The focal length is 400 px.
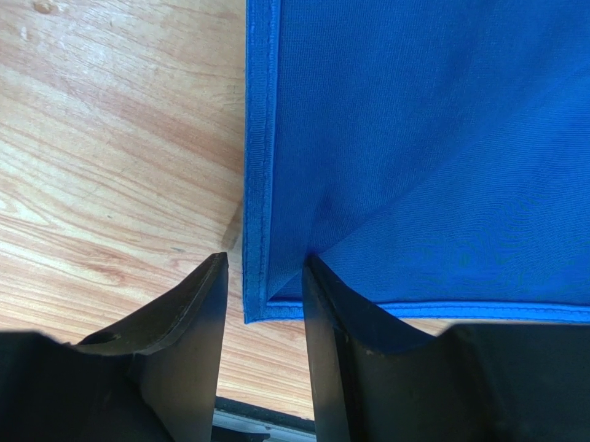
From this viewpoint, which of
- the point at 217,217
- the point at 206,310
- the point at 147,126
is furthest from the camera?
the point at 217,217

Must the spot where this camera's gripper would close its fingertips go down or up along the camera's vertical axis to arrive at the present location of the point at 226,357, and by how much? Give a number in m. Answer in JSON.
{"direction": "down", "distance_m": 0.049}

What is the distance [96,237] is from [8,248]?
36 mm

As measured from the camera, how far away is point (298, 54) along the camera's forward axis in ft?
0.389

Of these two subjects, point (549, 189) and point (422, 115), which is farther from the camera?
point (549, 189)

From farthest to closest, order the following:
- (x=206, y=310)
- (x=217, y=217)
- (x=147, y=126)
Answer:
(x=217, y=217), (x=147, y=126), (x=206, y=310)

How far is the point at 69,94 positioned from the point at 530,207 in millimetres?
167

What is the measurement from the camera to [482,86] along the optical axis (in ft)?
0.420

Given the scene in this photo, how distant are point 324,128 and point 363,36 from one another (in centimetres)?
3.0

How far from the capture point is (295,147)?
0.134 m

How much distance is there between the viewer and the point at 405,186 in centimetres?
14.6

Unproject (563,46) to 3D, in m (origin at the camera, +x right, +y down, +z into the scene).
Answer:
(0.080, -0.052, 0.124)

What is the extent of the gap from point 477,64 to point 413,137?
2.8cm

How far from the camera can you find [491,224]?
159mm

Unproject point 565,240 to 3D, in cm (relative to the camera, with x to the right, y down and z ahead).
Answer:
(10.7, 0.8, 16.5)

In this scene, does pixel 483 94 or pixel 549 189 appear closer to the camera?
pixel 483 94

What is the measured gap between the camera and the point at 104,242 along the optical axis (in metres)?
0.148

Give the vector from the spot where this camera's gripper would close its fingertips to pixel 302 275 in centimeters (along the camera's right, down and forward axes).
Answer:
(1.5, 0.5, 0.7)

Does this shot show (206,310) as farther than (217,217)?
No

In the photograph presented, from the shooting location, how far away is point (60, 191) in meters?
0.135

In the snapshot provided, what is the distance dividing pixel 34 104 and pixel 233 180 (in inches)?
2.67

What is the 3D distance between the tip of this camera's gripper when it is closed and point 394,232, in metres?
0.052

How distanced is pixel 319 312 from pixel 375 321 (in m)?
0.023

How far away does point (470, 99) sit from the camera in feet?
0.426

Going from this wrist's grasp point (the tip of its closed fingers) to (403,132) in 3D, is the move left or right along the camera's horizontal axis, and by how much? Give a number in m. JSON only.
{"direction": "right", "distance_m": 0.048}

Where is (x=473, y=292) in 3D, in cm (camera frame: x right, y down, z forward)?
(7.7, 3.1, 17.7)

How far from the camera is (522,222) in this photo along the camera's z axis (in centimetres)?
15.9
